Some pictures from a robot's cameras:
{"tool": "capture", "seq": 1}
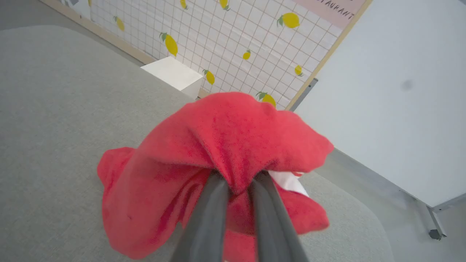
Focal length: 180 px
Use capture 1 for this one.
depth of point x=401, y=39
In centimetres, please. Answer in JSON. {"value_cm": 70.7}
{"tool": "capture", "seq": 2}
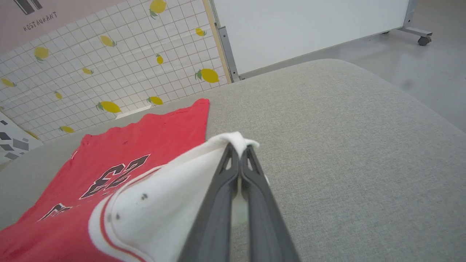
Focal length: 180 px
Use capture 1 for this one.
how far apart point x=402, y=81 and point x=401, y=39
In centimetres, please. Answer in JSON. {"value_cm": 18.6}
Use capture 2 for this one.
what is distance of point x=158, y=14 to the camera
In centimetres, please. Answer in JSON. {"value_cm": 75.1}
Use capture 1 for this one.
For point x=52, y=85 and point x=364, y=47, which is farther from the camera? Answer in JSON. {"value": "point x=364, y=47"}
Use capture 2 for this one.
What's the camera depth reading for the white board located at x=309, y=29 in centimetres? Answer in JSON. {"value_cm": 104.0}
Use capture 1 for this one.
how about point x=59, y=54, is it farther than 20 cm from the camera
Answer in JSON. {"value": true}
